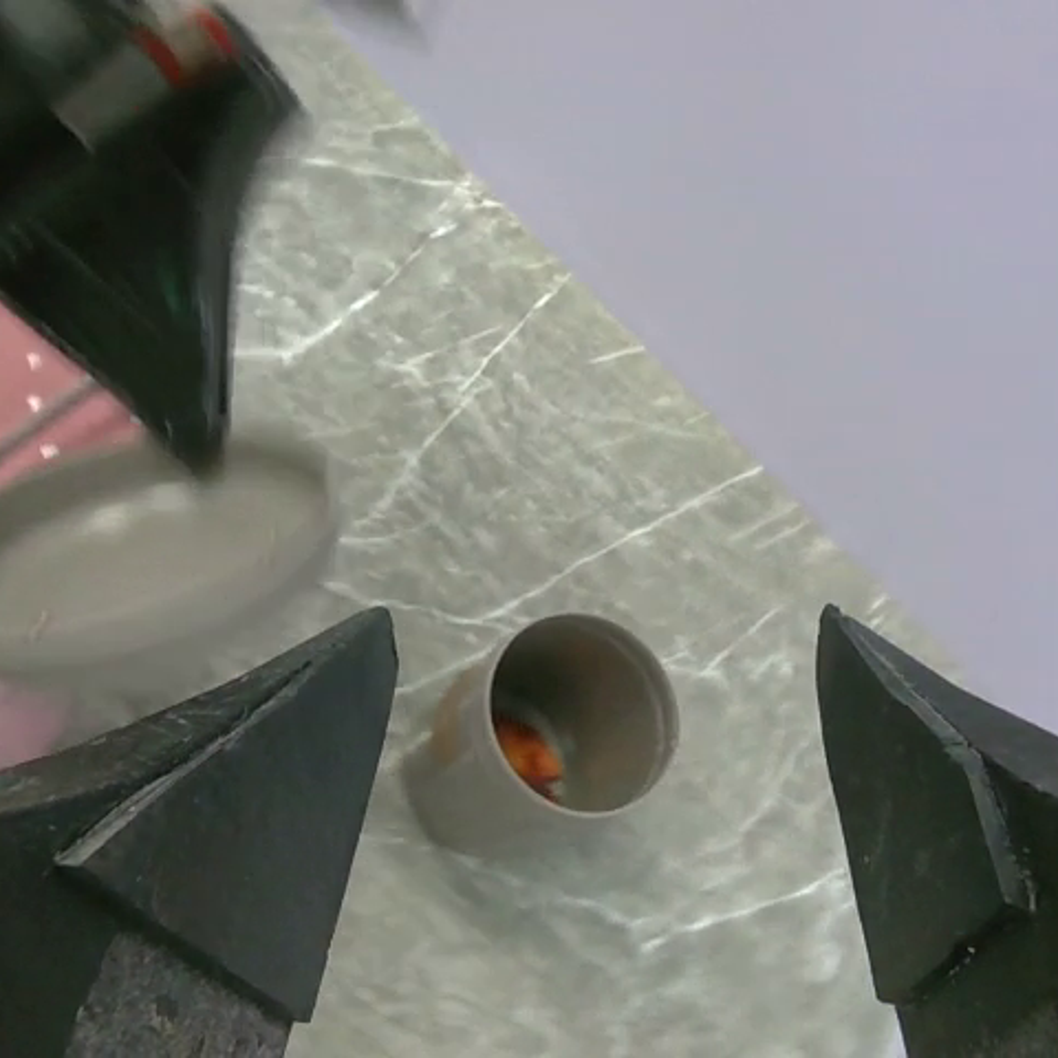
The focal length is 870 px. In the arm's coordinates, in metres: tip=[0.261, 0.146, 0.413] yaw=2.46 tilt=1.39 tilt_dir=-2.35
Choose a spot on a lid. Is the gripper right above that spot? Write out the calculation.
Lid: at (113, 560)
Going straight down, the gripper lands at: (296, 871)
Offset right in the image ~ -0.094 m
Offset up in the image ~ 0.057 m
Image right, in the arm's axes = (cos(yaw), sin(yaw)) = (cos(2.46), sin(2.46)) = (-0.777, 0.630)
Image up, in the arm's axes = (-sin(yaw), cos(yaw)) = (-0.630, -0.777)
Move = offset right * image right + offset up * image up = -0.094 * (-0.777, 0.630) + 0.057 * (-0.630, -0.777) = (0.037, -0.104) m
New position = tip + move = (0.261, 0.146) + (0.037, -0.104) = (0.298, 0.042) m
Length of the move = sqrt(0.037**2 + (-0.104)**2) = 0.110 m
Lined up (within 0.02 m)? 0.110 >= 0.02, so no
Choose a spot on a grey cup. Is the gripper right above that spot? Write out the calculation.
Grey cup: at (574, 677)
Going straight down, the gripper lands at: (296, 871)
Offset right in the image ~ 0.123 m
Offset up in the image ~ 0.102 m
Image right, in the arm's axes = (cos(yaw), sin(yaw)) = (cos(2.46), sin(2.46)) = (-0.777, 0.630)
Image up, in the arm's axes = (-sin(yaw), cos(yaw)) = (-0.630, -0.777)
Move = offset right * image right + offset up * image up = 0.123 * (-0.777, 0.630) + 0.102 * (-0.630, -0.777) = (-0.160, -0.002) m
New position = tip + move = (0.261, 0.146) + (-0.160, -0.002) = (0.101, 0.144) m
Length of the move = sqrt((-0.160)**2 + (-0.002)**2) = 0.160 m
Lined up (within 0.02 m)? 0.160 >= 0.02, so no
